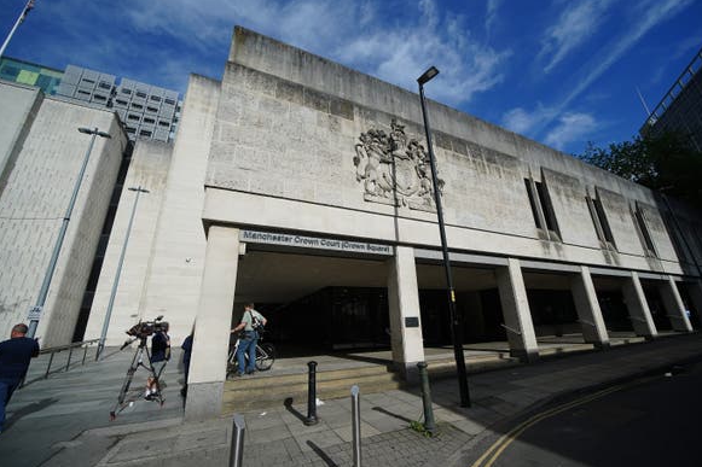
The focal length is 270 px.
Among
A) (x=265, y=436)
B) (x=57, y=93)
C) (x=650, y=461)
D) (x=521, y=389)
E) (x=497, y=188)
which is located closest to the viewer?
(x=650, y=461)

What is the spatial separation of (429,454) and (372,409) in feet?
7.33

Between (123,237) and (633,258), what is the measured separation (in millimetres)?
35127

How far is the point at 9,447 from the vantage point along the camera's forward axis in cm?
467

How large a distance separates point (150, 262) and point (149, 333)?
43.8 ft

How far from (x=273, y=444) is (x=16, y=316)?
22.0 metres

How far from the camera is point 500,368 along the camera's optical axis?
391 inches

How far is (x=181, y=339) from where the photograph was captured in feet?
56.8

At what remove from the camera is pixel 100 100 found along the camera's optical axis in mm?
61695

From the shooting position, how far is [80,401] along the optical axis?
7.39 metres

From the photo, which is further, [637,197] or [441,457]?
[637,197]

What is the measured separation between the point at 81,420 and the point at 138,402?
1.22m

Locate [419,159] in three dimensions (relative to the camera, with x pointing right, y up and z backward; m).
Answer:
(2.87, 3.04, -11.16)

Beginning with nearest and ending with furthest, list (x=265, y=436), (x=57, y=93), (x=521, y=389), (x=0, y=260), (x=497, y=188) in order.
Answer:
(x=265, y=436)
(x=521, y=389)
(x=497, y=188)
(x=0, y=260)
(x=57, y=93)

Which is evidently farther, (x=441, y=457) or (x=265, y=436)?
(x=265, y=436)

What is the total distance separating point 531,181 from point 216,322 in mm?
15860

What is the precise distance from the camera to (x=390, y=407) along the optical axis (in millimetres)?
6247

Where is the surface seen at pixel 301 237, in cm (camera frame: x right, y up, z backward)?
(-143, -10, -808)

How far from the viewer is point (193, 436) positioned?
16.5 ft

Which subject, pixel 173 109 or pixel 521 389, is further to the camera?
pixel 173 109

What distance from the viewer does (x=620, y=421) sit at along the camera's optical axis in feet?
15.8

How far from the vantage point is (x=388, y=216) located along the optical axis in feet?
31.0

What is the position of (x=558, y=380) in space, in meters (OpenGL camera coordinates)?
(6.01, -4.24, -7.64)
